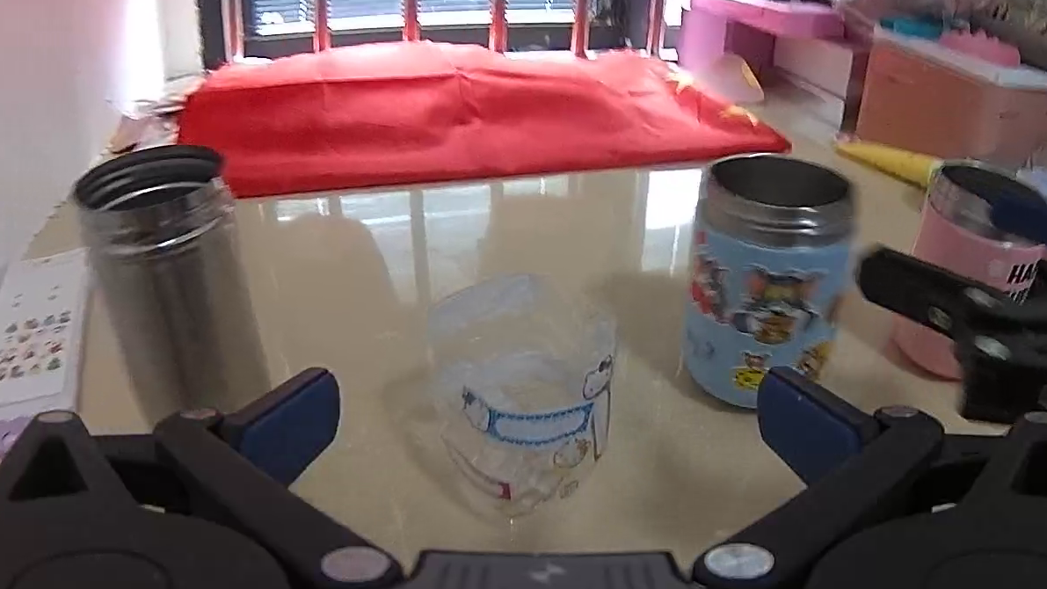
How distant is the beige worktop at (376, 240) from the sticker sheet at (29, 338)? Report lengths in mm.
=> about 272 millimeters
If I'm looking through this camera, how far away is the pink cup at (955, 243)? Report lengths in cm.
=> about 31.7 centimeters
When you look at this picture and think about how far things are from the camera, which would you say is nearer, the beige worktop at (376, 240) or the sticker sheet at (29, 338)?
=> the sticker sheet
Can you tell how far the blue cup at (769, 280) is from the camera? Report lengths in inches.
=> about 11.4 inches
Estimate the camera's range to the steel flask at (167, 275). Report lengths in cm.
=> about 20.5 centimeters
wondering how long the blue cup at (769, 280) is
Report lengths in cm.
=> about 12.8 centimeters
